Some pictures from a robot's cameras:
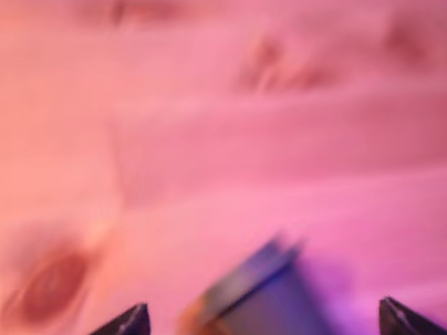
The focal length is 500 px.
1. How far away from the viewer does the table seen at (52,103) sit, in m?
~0.191 m
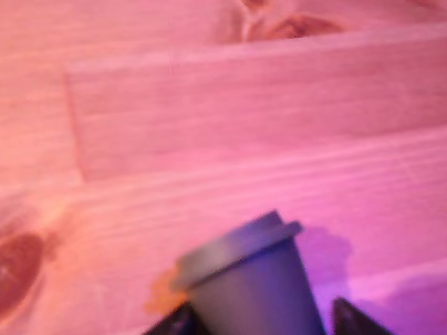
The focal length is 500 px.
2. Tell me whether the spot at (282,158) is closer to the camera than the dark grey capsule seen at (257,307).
no
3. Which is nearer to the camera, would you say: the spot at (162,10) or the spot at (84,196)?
the spot at (84,196)
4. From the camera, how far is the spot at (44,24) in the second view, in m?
~0.178 m
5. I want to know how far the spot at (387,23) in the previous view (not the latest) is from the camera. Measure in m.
~0.237 m
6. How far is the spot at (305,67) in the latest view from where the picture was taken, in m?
~0.183 m
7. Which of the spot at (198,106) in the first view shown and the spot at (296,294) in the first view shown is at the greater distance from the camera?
the spot at (198,106) in the first view shown
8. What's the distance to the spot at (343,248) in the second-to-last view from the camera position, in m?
~0.166 m
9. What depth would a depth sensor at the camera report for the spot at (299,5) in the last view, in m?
~0.198 m
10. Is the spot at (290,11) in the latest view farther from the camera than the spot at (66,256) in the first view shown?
yes
